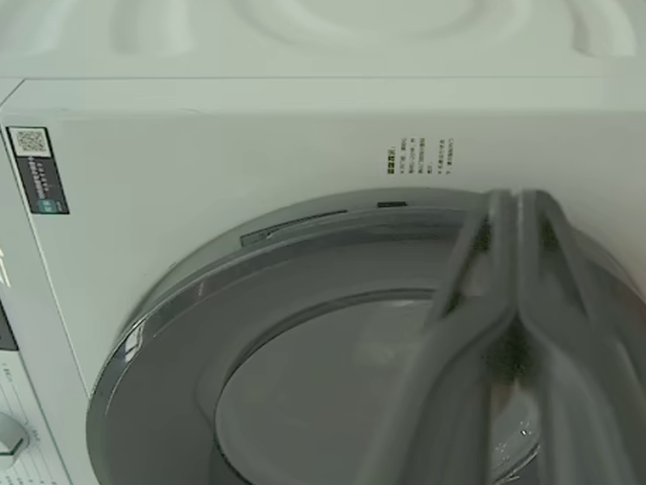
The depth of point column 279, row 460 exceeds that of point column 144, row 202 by 17.0 centimetres.
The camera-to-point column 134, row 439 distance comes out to 56.8 centimetres.
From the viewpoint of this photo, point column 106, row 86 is 46.7 centimetres away.
